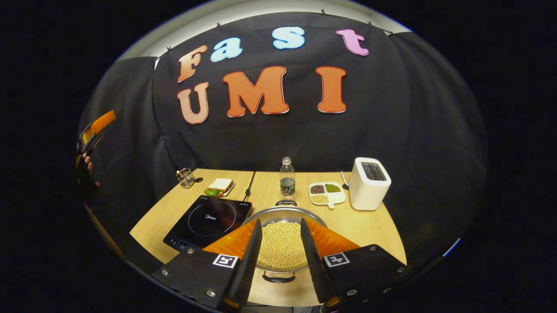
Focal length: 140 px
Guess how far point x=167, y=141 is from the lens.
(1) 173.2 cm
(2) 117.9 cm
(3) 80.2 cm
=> 3
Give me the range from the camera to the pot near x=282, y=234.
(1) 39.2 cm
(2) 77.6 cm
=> 1
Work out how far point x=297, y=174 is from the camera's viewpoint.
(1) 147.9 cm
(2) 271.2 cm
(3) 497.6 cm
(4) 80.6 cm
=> 4
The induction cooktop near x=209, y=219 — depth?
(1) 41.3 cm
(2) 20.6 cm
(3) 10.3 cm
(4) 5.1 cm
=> 1
